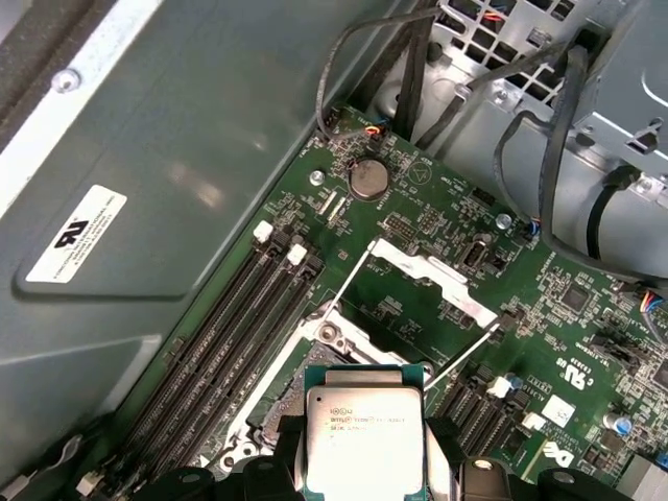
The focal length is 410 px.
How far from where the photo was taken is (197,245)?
0.19m

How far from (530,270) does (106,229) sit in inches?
7.60

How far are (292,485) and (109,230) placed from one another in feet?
0.29

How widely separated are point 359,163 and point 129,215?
0.12m

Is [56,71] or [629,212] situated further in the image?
[629,212]

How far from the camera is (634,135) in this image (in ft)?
0.45

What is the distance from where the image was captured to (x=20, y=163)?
7.2 cm

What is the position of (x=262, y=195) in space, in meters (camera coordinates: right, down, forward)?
(-0.038, -0.032, 0.217)

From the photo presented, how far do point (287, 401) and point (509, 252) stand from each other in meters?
0.14

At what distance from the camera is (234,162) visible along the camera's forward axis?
170mm

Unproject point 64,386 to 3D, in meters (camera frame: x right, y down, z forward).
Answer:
(-0.104, 0.050, 0.157)

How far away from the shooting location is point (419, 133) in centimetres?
24.0

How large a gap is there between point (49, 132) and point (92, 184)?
3.3 centimetres

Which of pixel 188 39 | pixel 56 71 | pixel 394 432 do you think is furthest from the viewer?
pixel 394 432

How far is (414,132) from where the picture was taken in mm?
240

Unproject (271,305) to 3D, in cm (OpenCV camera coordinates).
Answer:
(-3.2, 2.5, 21.2)

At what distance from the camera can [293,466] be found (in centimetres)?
11.3

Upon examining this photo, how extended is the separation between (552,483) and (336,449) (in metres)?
0.07

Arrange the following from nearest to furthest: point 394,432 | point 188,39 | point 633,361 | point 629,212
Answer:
point 188,39, point 394,432, point 633,361, point 629,212

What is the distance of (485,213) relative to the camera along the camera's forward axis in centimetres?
21.8

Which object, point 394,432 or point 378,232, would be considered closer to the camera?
point 394,432

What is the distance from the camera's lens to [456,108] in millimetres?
238

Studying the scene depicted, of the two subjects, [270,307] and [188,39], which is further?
[270,307]
